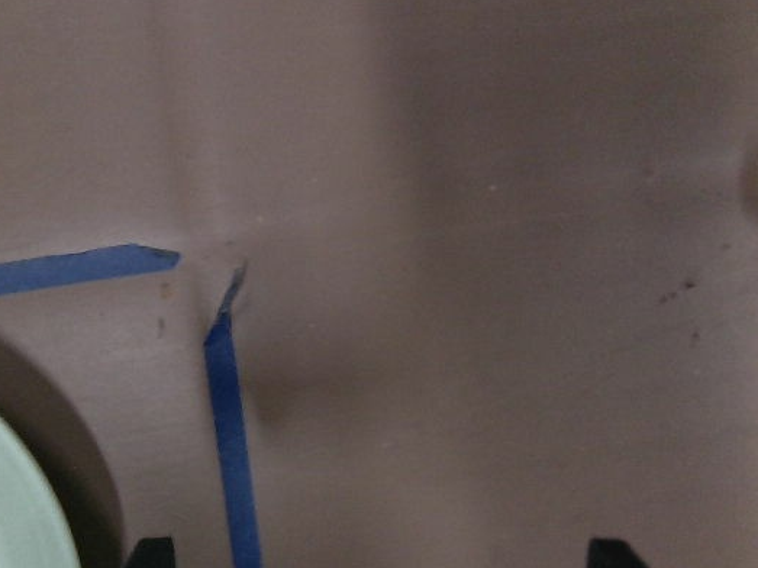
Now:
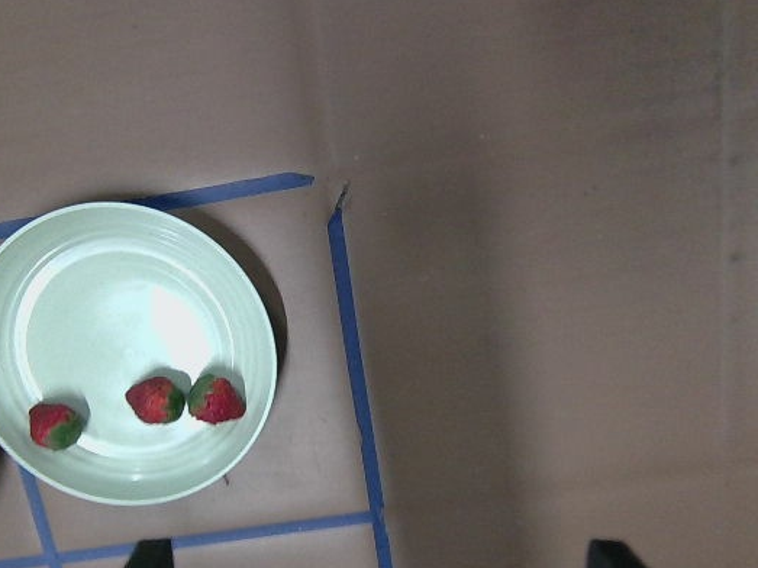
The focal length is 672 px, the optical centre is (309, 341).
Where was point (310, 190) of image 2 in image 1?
[172, 278]
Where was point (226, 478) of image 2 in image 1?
out of view
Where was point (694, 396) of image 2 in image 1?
out of view
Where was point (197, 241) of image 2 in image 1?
out of view
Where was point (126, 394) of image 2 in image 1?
out of view
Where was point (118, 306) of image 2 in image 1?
out of view
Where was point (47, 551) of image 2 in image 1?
out of view
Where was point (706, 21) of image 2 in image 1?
out of view
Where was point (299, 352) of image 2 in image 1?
out of view
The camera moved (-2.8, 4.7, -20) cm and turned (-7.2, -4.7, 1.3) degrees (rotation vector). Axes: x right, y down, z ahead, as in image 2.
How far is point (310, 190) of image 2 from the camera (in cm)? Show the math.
In image 1: (172, 278)
Lens distortion: small
With the camera's turn undone = (172, 278) rotated by (7.2, 4.7, -1.3) degrees = (224, 195)
Shift in x = 224 − 310 = -86 px
Pixels from centre = 224 − 309 = -85 px
Depth = (focal length × move right − pixels from centre × move ahead) / shift = (672 × (-2.8) − (-85) × (-20)) / (-86) = (-1881.6 − 1700) / (-86) = -3581.6 / (-86) = 41.6 cm
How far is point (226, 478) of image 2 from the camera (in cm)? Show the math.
In image 1: out of view, so can't triangulate
Depth by eye ≈ 46.3 cm
